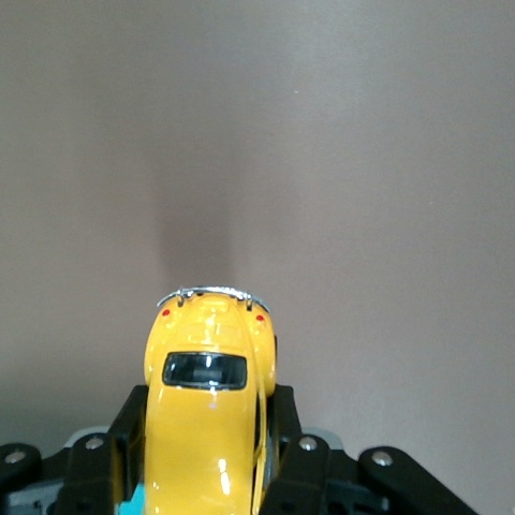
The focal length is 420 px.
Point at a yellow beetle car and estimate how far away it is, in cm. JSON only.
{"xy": [209, 358], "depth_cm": 14.2}
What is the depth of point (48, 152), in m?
0.297
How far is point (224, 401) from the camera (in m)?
0.138
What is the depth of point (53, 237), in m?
0.301
